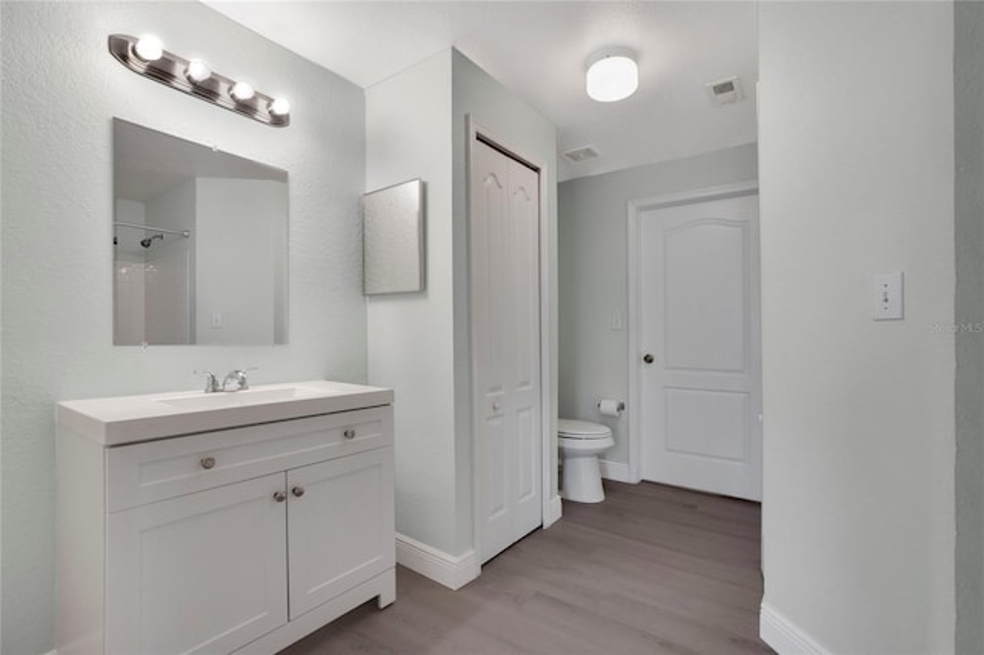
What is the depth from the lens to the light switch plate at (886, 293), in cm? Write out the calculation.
Edge pixels: (889, 272), (889, 321)
Actual size parallel to the image plane ~ 12.5 cm
Size in the image = 321 - 272 = 49 px
Focal length ~ 480 px
Distance = focal length * actual size / size in the image = 480 * 12.5 / 49 = 122.4 cm
